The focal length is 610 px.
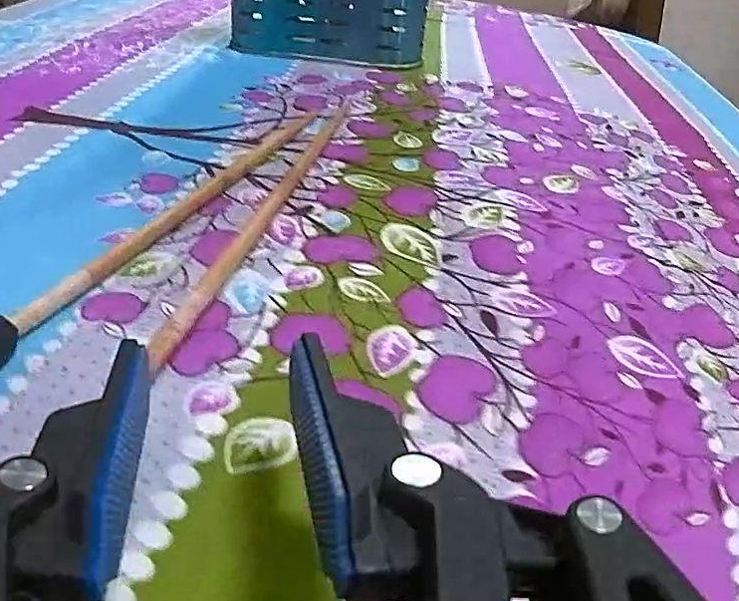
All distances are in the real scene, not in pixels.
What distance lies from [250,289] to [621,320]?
132mm

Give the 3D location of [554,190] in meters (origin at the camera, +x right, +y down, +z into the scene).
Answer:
(0.092, -0.050, 0.286)

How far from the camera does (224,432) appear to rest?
150mm

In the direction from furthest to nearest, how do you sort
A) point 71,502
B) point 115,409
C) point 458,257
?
1. point 458,257
2. point 115,409
3. point 71,502

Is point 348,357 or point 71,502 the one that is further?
point 348,357

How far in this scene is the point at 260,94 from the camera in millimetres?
348

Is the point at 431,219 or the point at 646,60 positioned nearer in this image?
the point at 431,219

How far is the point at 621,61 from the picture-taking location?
0.564 metres

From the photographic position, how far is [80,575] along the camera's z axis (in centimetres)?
6.4

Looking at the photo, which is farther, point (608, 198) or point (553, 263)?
point (608, 198)

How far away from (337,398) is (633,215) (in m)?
0.227

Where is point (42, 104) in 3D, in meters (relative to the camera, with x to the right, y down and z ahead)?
(-0.189, -0.114, 0.307)

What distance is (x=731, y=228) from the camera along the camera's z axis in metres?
0.283

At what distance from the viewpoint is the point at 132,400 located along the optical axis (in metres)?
0.102

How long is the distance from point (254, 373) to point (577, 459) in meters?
0.093

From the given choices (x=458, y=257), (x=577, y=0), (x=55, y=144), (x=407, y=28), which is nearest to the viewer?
(x=458, y=257)

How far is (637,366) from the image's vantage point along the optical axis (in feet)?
0.626

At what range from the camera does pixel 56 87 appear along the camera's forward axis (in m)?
0.333

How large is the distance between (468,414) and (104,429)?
10.5cm

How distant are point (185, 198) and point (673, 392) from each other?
0.635ft

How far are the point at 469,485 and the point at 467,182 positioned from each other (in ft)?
0.710

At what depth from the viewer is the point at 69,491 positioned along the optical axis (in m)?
0.076

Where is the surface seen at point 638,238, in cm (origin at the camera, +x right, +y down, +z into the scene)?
(12.5, -2.3, 26.0)
